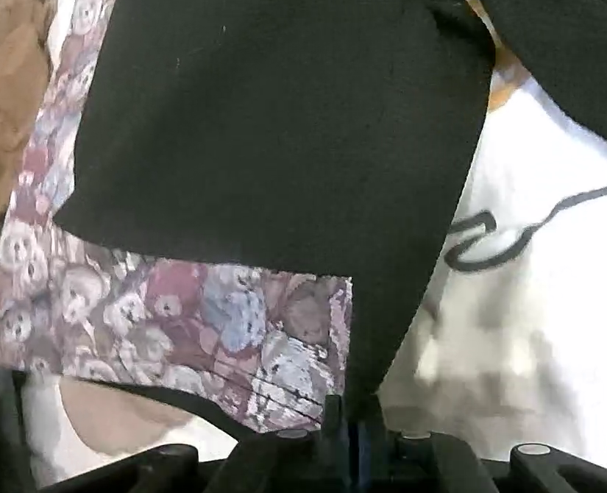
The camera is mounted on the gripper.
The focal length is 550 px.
Comparing how far the surface at 162,420 and the white bedsheet at 580,334 are from the camera, the farther is the surface at 162,420.
Comparing how far the surface at 511,338 and the surface at 313,203 are from the camera, the farther is the surface at 313,203.
Comparing how far the surface at 307,185 and the surface at 573,416 are from the camera, the farther is the surface at 307,185.
